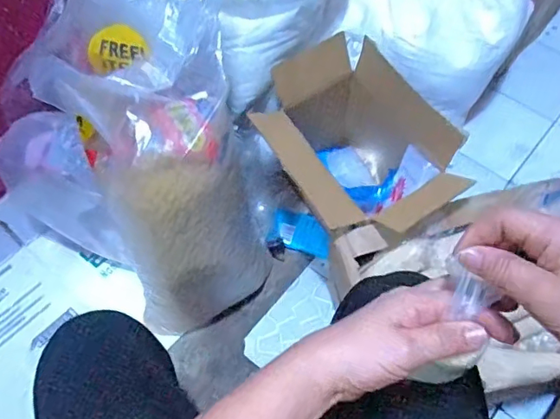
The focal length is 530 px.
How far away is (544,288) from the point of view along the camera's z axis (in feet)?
0.94

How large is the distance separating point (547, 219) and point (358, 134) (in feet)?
2.41

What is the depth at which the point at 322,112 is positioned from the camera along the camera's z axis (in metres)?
1.01

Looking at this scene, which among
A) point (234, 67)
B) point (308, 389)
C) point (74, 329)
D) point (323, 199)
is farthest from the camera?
point (323, 199)

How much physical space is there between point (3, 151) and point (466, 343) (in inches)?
31.22

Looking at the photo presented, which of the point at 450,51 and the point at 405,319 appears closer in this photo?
the point at 405,319

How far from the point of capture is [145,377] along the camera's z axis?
593 millimetres

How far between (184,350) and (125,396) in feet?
1.12

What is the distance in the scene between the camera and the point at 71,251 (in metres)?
0.99

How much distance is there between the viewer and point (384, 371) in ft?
1.09

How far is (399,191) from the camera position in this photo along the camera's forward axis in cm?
85.6

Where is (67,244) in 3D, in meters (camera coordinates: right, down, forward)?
(-0.391, 0.067, 0.988)

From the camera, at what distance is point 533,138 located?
1.08 metres

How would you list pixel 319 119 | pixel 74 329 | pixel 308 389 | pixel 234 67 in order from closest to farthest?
pixel 308 389, pixel 74 329, pixel 234 67, pixel 319 119

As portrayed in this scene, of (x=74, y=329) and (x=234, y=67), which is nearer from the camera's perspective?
(x=74, y=329)

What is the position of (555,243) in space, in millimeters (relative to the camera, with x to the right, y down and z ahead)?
(153, 19, 285)

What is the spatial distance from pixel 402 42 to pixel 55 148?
0.60 m

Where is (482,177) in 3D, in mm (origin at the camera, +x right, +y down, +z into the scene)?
(396, -62, 1011)

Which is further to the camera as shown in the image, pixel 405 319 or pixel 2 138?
pixel 2 138

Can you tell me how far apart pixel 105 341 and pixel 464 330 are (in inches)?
15.56

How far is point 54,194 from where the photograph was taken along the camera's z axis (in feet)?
2.90

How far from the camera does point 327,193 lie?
882mm

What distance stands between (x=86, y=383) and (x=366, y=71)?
64.2cm
